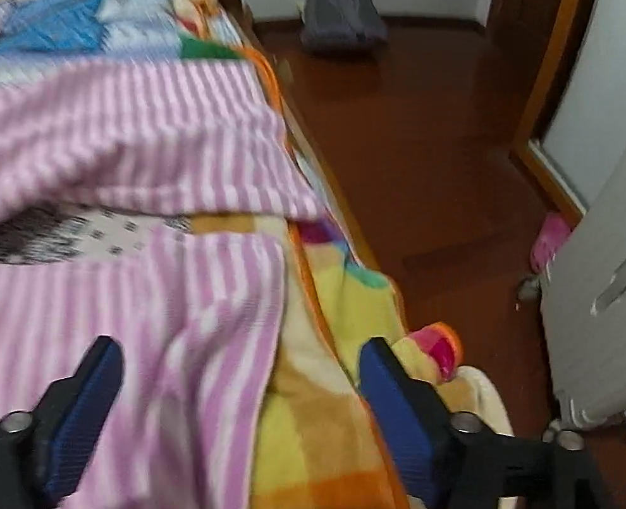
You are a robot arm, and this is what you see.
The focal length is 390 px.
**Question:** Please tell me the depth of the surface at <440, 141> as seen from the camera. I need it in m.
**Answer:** 1.117 m.

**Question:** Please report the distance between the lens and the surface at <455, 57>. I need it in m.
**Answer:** 1.525 m.

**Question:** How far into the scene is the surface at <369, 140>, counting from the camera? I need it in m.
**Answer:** 1.091 m.

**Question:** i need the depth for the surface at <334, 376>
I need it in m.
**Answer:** 0.182 m.

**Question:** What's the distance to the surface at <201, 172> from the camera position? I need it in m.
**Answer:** 0.240 m.

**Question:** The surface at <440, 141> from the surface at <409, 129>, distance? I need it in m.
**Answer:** 0.103 m.

